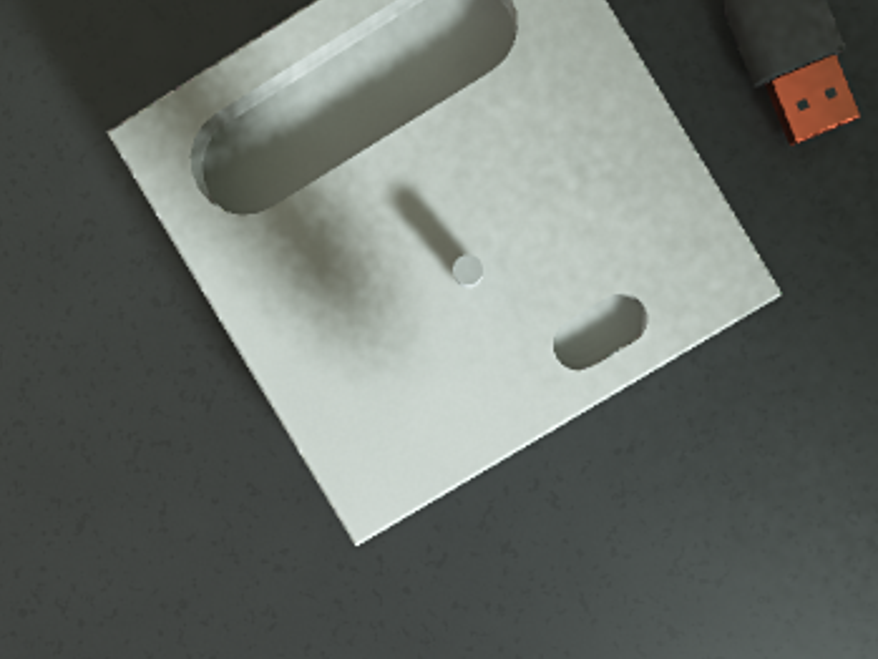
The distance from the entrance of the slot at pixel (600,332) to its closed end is 4 millimetres.
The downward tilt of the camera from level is 88 deg.
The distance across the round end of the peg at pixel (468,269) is 5 millimetres.
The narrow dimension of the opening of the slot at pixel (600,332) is 8 millimetres.
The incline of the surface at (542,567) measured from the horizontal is 0 deg.
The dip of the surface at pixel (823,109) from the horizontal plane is 0 deg.
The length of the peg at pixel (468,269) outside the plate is 11 millimetres.
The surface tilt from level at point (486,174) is 0 deg.
